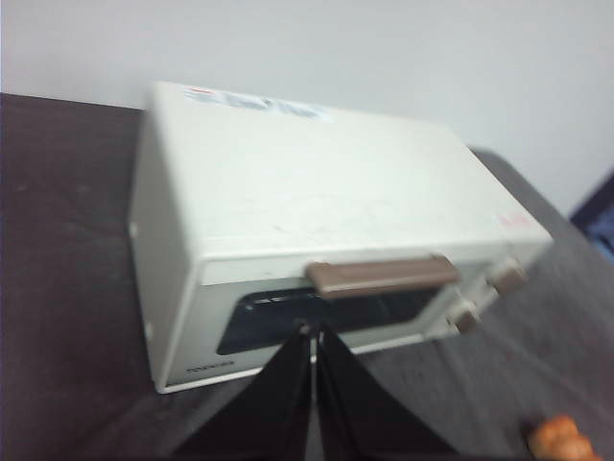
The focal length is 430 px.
The surface at (278, 253) appears at a camera distance of 0.29 m.
From the surface at (353, 227) to the surface at (102, 230) it is 0.33 m.
The camera sees the surface at (353, 227) at a depth of 0.33 m.
Straight-line distance, the surface at (51, 331) to the surface at (187, 279): 0.21 m.
The surface at (51, 331) lies at roughly 0.40 m from the camera.
